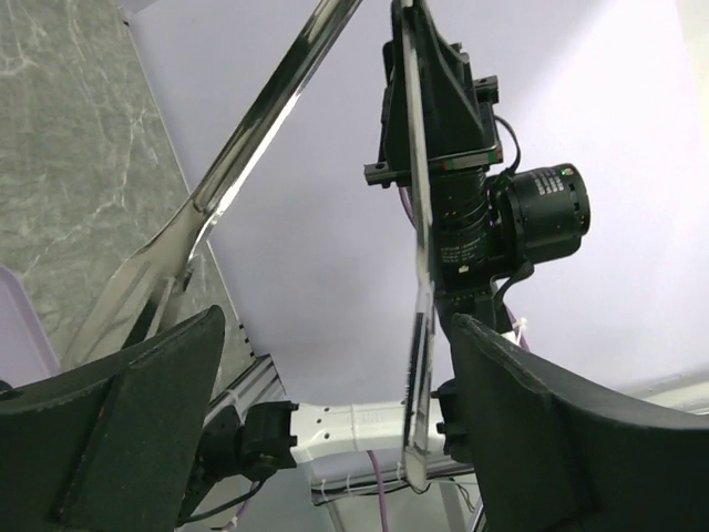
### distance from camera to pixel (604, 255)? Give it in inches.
The depth is 31.0 inches.

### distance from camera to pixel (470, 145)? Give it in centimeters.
Looks like 24.0 centimeters.

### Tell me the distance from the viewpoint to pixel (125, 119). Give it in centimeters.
Around 68.0 centimeters.

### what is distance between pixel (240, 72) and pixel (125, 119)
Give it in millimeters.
That's roughly 230 millimeters.

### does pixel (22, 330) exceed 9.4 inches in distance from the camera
yep

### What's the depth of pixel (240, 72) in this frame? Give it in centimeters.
Pixel (240, 72) sits about 79.8 centimeters away.

